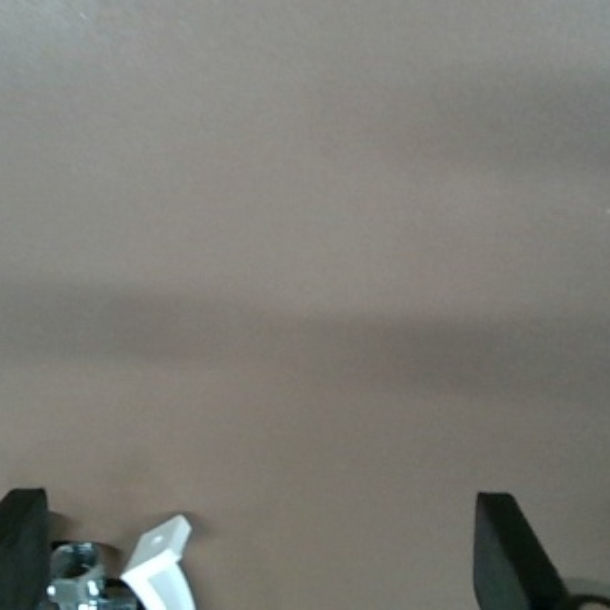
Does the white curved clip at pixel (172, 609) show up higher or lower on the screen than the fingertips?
Lower
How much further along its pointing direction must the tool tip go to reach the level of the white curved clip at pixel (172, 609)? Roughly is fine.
14 cm
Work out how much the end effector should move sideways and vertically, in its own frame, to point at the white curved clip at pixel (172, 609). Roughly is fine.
Left: 5 cm / down: 10 cm
